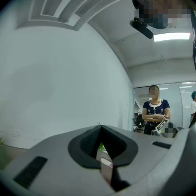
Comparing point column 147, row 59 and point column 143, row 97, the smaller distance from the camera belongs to point column 147, row 59.
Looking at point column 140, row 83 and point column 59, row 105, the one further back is point column 140, row 83.
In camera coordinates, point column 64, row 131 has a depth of 36 cm.
